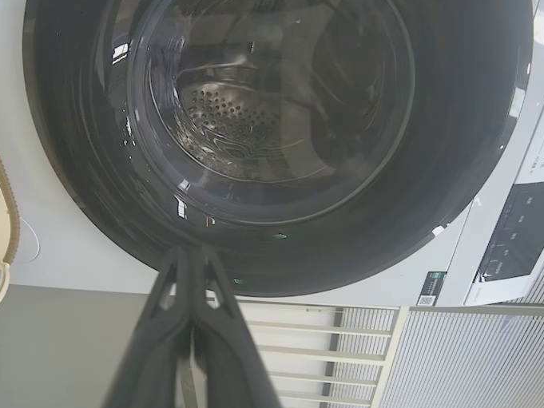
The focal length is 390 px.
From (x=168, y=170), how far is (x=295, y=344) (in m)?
0.442

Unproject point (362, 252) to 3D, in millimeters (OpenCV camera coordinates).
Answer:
(95, 53, 450)

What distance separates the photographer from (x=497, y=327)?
0.797 meters

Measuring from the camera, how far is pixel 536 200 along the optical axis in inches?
18.68

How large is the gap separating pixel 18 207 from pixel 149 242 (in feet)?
0.610

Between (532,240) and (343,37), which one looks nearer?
(343,37)

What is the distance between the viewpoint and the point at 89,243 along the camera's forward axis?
1.583 feet

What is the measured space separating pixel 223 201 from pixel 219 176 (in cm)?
3.3

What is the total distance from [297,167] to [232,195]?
0.267 ft

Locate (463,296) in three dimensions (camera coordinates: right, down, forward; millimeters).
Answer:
(243, 119, 557)

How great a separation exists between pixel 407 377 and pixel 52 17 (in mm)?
911

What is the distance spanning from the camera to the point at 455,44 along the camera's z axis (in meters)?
0.343

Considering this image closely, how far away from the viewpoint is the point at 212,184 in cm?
44.7

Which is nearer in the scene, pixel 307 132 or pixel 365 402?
pixel 307 132

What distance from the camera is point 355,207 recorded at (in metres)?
0.440

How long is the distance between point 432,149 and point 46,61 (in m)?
0.365

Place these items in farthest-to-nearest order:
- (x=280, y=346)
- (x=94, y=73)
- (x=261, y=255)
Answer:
(x=280, y=346), (x=261, y=255), (x=94, y=73)

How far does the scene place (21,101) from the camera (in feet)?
1.222

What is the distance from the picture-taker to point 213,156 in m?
0.430

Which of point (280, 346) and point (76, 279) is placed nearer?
point (76, 279)

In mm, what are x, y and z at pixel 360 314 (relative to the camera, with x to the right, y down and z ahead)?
(140, 181, 682)

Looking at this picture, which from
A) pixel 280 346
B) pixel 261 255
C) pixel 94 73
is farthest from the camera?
pixel 280 346

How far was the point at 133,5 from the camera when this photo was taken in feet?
1.065
